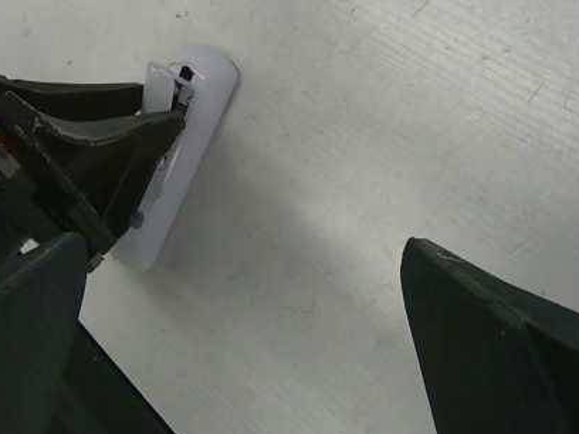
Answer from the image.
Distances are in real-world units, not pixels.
Operator: How distant is pixel [224, 417] from pixel [54, 216]?
Robot: 16.7 centimeters
Operator: How far back from pixel [54, 216] is pixel [224, 417] along the optical axis?
Robot: 10.0 centimeters
Operator: i need the depth for pixel [268, 176]
Robot: 31.4 centimeters
Operator: the depth at pixel [419, 29]?
Robot: 27.3 centimeters
Operator: Identify the one closer to the camera: pixel [144, 172] or pixel [92, 46].
Robot: pixel [144, 172]
